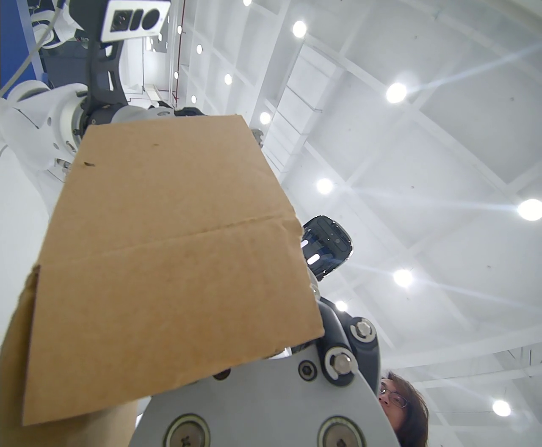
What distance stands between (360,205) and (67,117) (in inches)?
204.83

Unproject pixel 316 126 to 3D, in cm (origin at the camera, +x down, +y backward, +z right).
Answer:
(-254.4, -496.5, 130.0)

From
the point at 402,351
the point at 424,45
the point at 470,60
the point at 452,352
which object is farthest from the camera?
the point at 402,351

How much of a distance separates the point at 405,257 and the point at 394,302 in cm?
116.1

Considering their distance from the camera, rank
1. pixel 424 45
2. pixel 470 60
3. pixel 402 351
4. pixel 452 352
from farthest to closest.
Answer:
1. pixel 402 351
2. pixel 452 352
3. pixel 424 45
4. pixel 470 60

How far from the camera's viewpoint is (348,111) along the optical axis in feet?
14.464

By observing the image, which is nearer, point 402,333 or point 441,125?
point 441,125

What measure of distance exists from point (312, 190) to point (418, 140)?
8.209 feet

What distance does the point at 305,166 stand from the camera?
548.5cm

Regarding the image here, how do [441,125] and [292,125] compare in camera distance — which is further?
[292,125]

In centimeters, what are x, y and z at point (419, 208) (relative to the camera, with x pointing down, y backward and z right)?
(-41.9, -403.7, 319.1)

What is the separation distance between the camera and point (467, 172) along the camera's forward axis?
11.201ft

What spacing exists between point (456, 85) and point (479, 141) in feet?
3.479

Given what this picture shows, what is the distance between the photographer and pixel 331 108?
4614 millimetres

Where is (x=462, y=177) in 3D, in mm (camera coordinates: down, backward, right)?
(-948, -3478, 3635)

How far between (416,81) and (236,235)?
5.245 m

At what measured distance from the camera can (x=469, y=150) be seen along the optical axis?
10.882 feet

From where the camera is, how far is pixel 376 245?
184.81 inches

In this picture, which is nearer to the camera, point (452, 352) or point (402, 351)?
point (452, 352)

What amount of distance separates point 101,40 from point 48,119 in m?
0.109

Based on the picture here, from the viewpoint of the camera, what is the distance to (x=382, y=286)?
4798mm

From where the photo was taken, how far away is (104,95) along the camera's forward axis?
0.578 ft

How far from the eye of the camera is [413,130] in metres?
3.786
